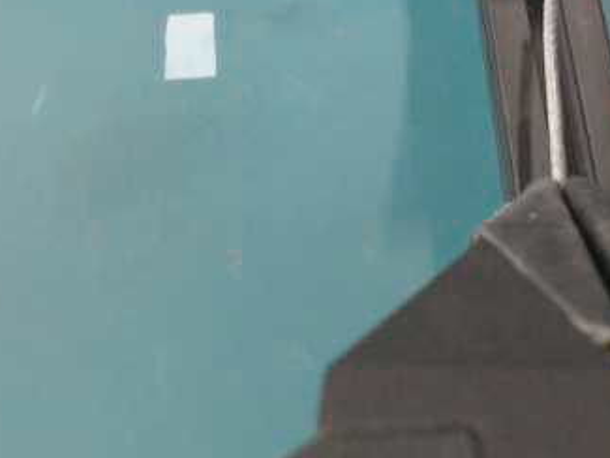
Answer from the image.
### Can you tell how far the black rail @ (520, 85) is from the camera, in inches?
7.7 inches

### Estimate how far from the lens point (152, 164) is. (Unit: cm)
24.0 centimeters

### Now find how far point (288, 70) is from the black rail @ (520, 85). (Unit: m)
0.067 meters

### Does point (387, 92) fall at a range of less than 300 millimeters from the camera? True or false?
true

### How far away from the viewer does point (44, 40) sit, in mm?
261 millimeters

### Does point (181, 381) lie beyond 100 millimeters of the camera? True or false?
true

